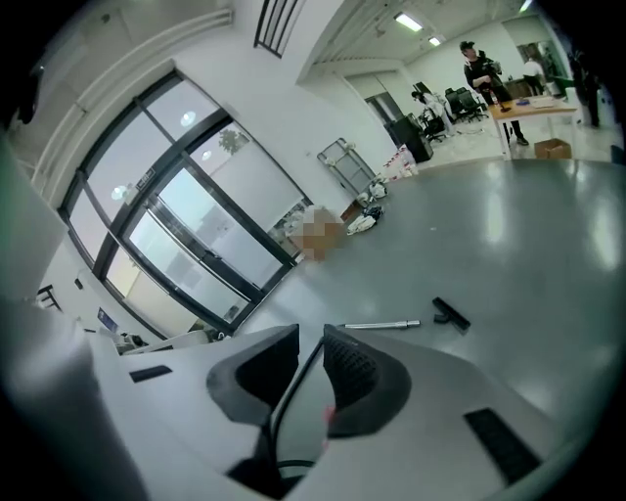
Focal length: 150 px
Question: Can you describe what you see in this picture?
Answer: A wide-angle view past a gripper's two dark jaws shows a grey tabletop with a slim silver pen-like item and a small black object on it, in a bright white room with large dark-framed windows and a few people in the background.

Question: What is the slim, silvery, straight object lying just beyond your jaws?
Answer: It looks like a pen

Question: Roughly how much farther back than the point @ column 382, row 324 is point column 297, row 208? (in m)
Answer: around 1.51 m

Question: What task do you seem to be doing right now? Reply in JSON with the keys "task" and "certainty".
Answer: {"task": "possibly reaching for the small items on the grey table with the open gripper", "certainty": "low"}

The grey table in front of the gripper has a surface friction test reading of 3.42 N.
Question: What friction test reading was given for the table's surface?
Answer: 3.42 N

